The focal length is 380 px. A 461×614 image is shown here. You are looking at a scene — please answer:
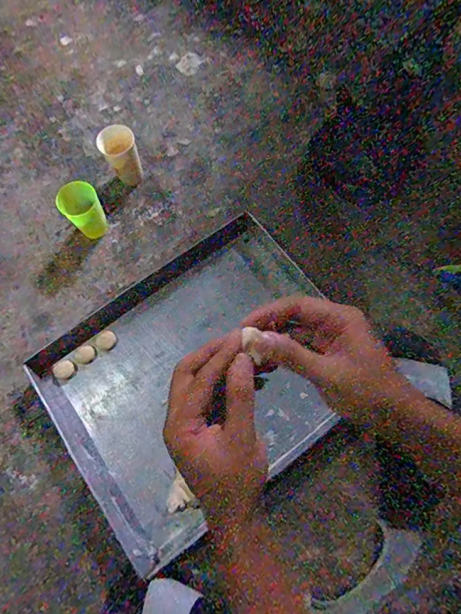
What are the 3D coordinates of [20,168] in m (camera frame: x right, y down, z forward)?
(-0.484, -0.319, 0.867)

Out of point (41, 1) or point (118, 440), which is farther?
point (41, 1)

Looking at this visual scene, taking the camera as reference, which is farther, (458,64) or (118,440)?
(118,440)

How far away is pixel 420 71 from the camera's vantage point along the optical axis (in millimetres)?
323

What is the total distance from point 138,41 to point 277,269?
740 mm

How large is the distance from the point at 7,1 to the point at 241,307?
1112 millimetres

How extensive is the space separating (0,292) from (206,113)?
2.009 feet

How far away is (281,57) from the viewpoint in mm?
471

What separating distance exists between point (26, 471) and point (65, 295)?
330 millimetres

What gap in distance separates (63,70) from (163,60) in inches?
9.75

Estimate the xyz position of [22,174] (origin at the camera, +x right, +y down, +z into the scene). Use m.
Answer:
(-0.477, -0.303, 0.862)

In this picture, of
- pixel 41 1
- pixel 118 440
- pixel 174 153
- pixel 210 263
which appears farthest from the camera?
pixel 41 1

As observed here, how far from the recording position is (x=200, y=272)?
0.753m

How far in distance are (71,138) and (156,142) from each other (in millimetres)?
208

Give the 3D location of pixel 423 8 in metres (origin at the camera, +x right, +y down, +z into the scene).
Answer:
(0.152, -0.236, 0.297)

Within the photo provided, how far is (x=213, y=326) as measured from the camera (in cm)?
71.8

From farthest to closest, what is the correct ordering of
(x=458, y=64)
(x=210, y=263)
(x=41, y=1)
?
(x=41, y=1) → (x=210, y=263) → (x=458, y=64)

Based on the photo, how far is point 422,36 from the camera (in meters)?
0.307

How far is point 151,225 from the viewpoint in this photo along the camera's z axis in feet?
2.664

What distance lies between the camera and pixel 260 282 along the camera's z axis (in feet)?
2.317

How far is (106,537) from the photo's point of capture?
0.594 metres

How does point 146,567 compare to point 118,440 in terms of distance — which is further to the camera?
point 118,440

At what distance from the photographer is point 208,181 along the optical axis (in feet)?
2.749
